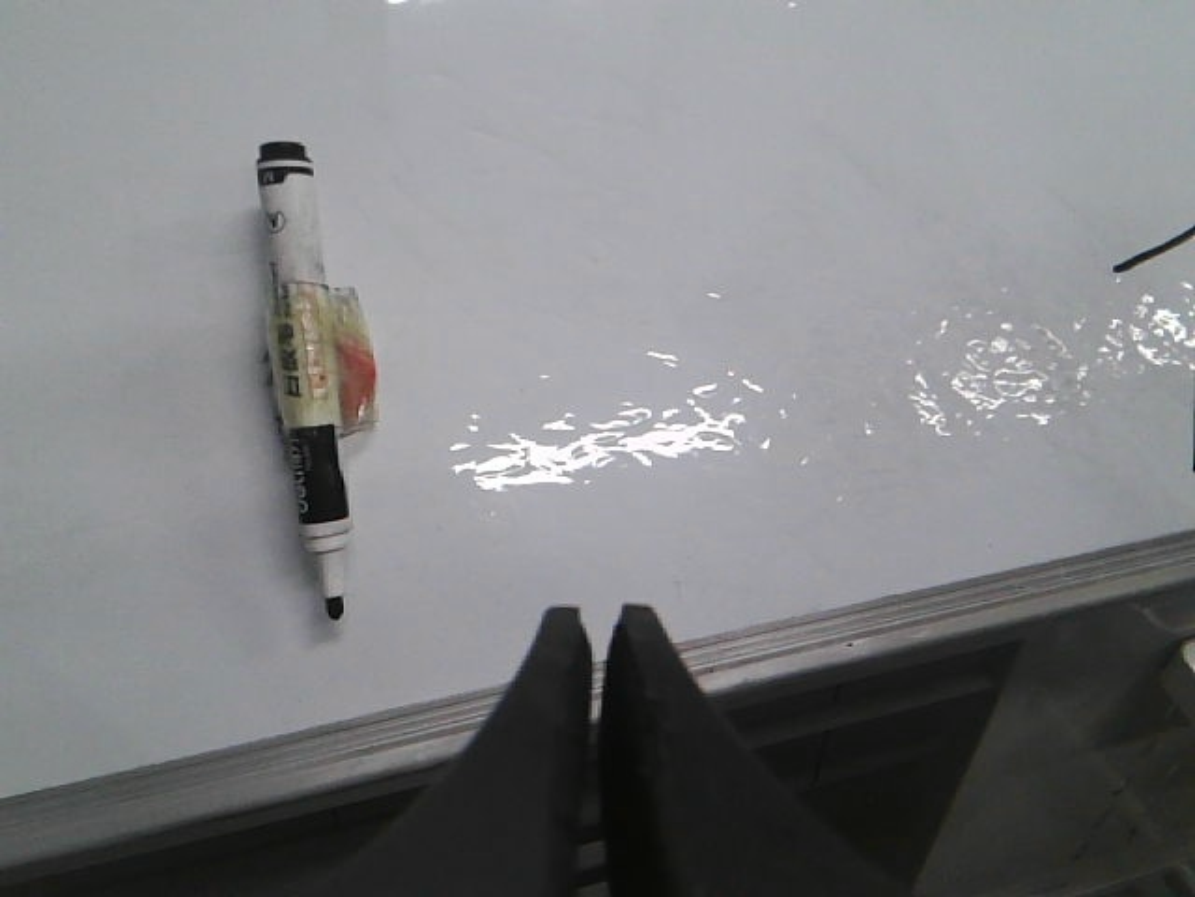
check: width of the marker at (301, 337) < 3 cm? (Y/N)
Y

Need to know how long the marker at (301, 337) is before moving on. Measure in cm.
13.4 cm

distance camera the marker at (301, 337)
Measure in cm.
25.4 cm

